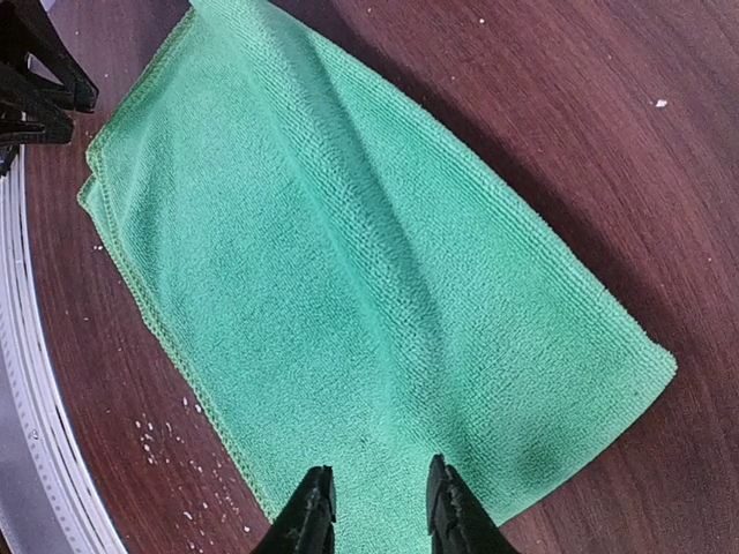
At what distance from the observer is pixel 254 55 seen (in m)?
0.14

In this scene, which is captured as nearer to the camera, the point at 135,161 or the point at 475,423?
the point at 475,423

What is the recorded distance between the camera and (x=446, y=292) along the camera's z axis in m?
0.12

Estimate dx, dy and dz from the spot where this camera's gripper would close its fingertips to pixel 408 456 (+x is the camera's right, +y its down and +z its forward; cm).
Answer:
(1.0, 0.8, 3.2)

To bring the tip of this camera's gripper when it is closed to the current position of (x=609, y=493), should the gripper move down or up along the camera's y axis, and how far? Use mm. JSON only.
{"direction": "down", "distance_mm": 27}

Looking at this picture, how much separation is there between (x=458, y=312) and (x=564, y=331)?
33 mm

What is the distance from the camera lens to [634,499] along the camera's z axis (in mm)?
108

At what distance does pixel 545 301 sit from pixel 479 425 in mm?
43

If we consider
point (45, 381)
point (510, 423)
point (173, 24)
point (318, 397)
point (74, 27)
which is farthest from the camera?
point (74, 27)

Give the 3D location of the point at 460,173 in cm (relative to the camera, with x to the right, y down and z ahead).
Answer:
(2.6, -3.1, 11.5)

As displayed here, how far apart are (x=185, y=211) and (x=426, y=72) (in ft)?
0.40

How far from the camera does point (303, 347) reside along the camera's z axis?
141mm

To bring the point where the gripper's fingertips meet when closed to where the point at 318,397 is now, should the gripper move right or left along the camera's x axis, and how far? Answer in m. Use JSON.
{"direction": "left", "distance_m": 0.023}

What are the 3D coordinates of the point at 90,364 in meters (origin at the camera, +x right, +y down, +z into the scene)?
(-0.195, 0.061, 0.215)

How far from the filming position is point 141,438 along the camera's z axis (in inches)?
7.64

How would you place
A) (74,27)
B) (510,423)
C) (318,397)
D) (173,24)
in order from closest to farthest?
(510,423) < (318,397) < (173,24) < (74,27)

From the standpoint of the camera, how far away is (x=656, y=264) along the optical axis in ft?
0.37

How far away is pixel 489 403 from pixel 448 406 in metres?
0.01

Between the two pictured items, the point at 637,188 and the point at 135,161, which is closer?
the point at 637,188

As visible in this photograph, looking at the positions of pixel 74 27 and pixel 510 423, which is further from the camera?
pixel 74 27

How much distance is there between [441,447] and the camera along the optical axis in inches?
4.63

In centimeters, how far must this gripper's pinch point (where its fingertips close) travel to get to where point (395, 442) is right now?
3.6

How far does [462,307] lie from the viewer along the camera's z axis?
0.12 meters

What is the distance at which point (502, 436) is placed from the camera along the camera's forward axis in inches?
4.34

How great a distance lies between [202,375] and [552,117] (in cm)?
17.6

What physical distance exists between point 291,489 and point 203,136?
0.527 ft

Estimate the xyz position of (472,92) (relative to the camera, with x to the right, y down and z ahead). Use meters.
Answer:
(0.038, -0.070, 0.137)
